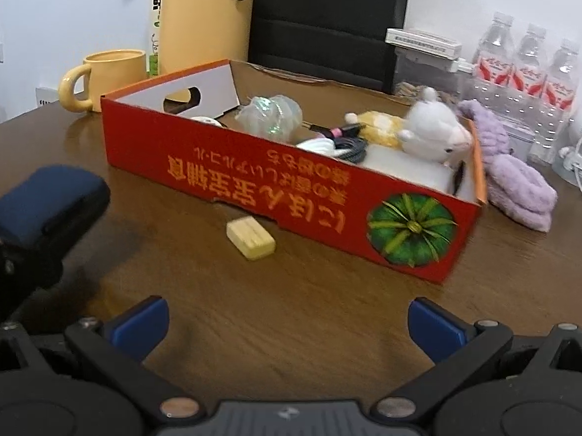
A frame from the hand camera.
Which side of the image centre is crowded by the plush toy @ column 433, row 135, left or right?

Right

With only a small cloth at hand, which would be easier to cover completely, the plush toy @ column 433, row 135 or the small yellow block @ column 246, row 234?

The small yellow block

If this photo were flipped top-to-bottom, on which side would the orange-red cardboard box @ column 414, row 229 appear, right or left?

Right

A rope from the camera is just long enough to reach the small yellow block @ column 246, row 234. Would it reach the yellow mug @ column 111, row 70 too?

No

Which piece, right or left, would the plush toy @ column 433, row 135 land in if the picture were sliced top to bottom at a point between the yellow mug @ column 111, row 70 and the plush toy @ column 433, row 135?

Right

If a line-scan sensor read this frame column by column starting from the left edge, which would it capture first, the yellow mug @ column 111, row 70 or the small yellow block @ column 246, row 234?

The yellow mug

